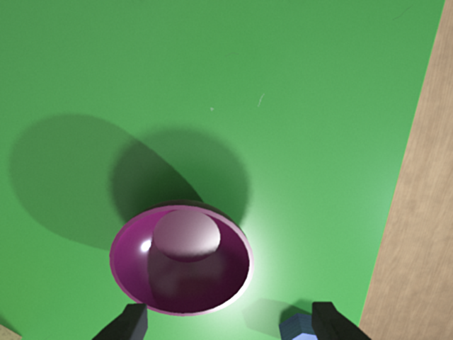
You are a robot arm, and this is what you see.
Q1. The nut at (297, 328) — depth? (Unit: inches)
A1. 10.5

Q2. Tell me which way, left or right, the TCP should go for the bowl at (182, 258).
A2. left

Q3. Could you work out how far sideways the hand must move to line up with the nut at (297, 328)? (Unit: inches) Count right as positive.
A3. 2.4

Q4. How far is the bowl at (182, 258) beyond where the jaws currently end, along the gripper axis? (Unit: inches)
A4. 4.7

Q5. How far must I translate sideways so my jaws align with point (342, 48)? (Unit: inches) Count right as positive.
A5. 2.6

Q6. In a straight line, how far is point (89, 47) from the fingertips? (Unit: inches)
A6. 6.4

Q7. Teleop check — nudging the hand 5.6 inches forward, would it still be short of point (161, 298)?
A7. no

Q8. Left of the end effector or right of it, where's point (161, 298)?
A8. left

